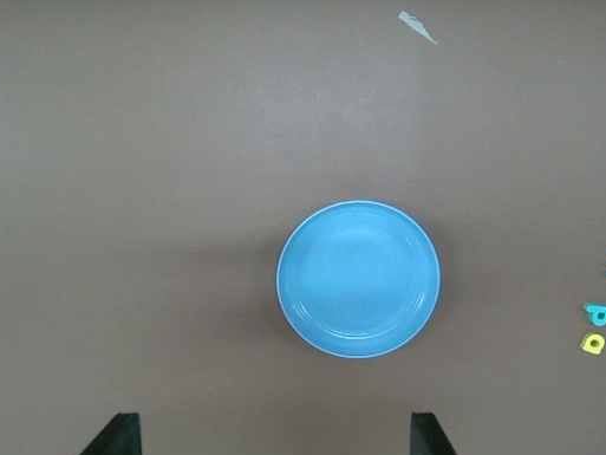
* **the blue plate distance to camera (inches):** 22.4
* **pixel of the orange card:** not in view
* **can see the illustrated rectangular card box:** NO
